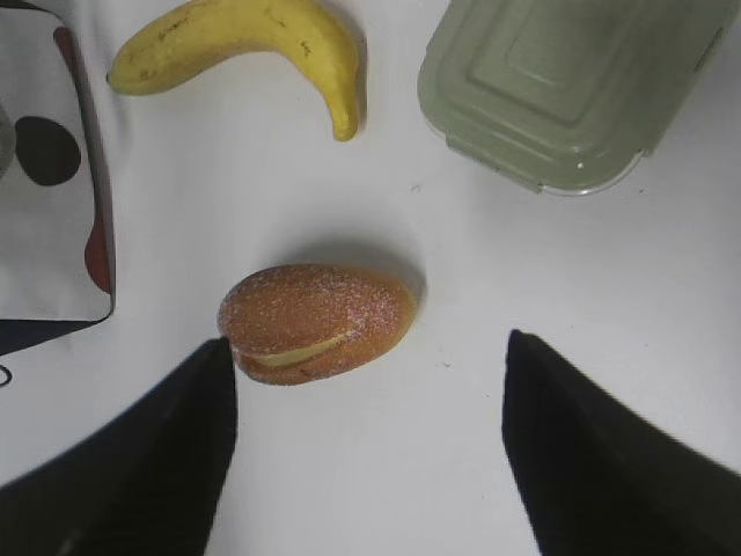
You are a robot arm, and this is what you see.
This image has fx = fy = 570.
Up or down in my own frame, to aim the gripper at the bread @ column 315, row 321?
Down.

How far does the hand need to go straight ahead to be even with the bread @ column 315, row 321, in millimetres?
138 millimetres.

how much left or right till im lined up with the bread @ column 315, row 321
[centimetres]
Left 2.3 centimetres.

